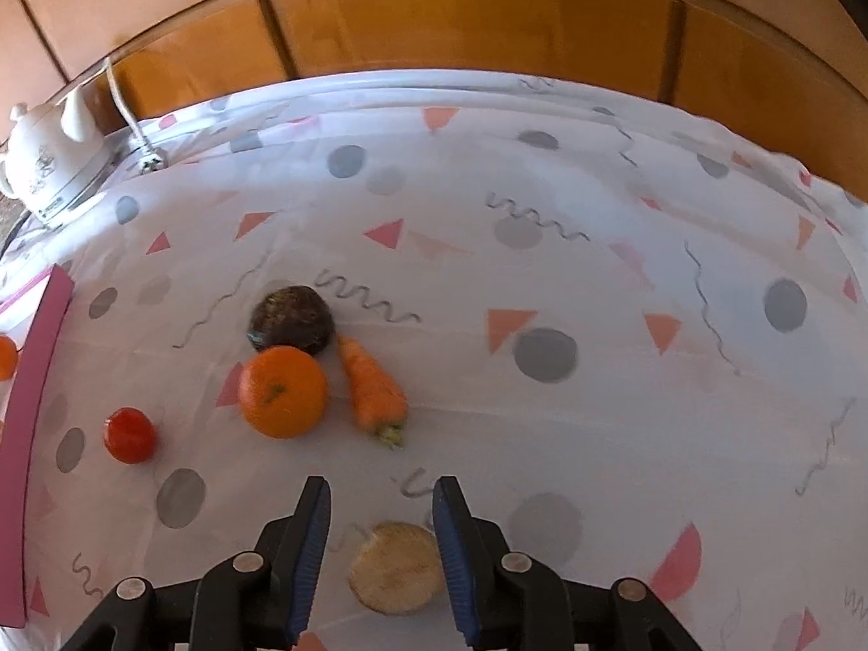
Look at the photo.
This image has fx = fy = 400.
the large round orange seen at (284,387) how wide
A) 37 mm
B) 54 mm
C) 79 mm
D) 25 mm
A
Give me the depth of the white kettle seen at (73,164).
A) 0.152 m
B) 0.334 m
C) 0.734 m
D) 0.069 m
B
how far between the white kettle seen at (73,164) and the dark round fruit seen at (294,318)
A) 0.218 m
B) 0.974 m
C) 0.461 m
C
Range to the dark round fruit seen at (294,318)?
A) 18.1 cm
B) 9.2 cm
A
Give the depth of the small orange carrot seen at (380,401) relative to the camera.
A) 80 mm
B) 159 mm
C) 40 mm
B
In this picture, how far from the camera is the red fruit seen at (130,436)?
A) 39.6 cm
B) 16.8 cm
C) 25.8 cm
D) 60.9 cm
B
